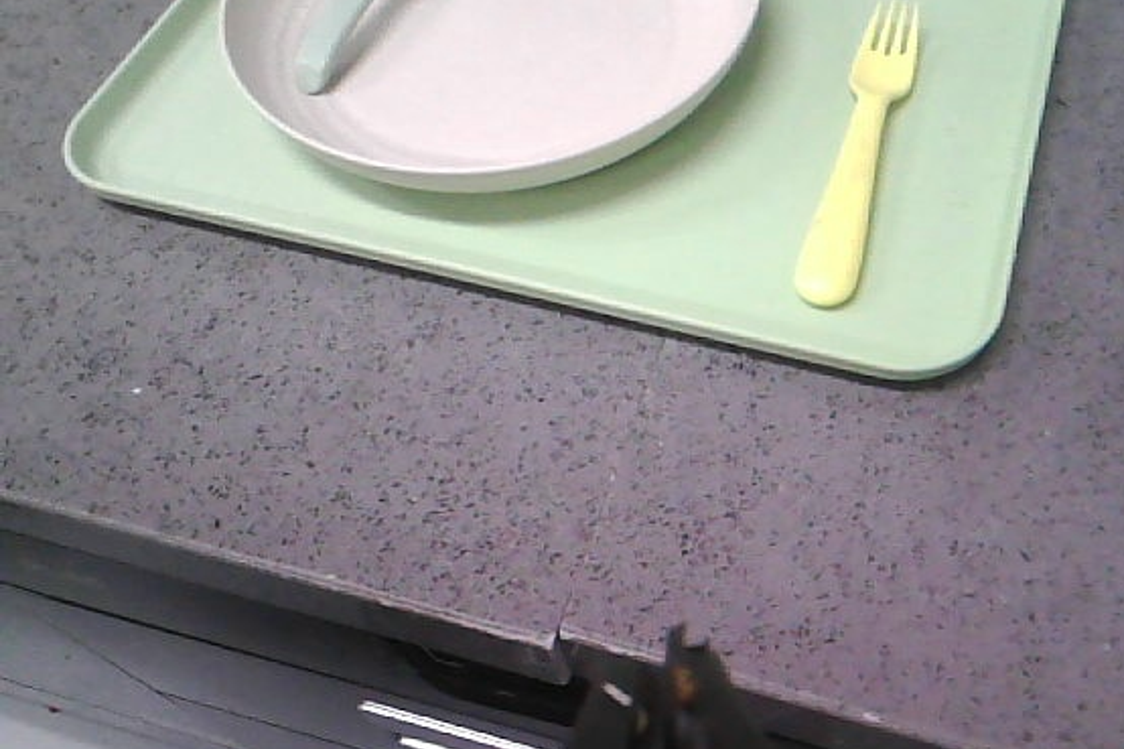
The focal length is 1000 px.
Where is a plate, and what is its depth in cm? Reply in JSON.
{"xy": [461, 92], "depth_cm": 42.3}
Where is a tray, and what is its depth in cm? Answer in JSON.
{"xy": [678, 238], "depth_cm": 38.1}
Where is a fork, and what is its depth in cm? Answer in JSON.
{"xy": [826, 275], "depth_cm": 36.0}
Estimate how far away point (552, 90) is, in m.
0.42
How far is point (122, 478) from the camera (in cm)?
34.2
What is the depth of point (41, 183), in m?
0.41
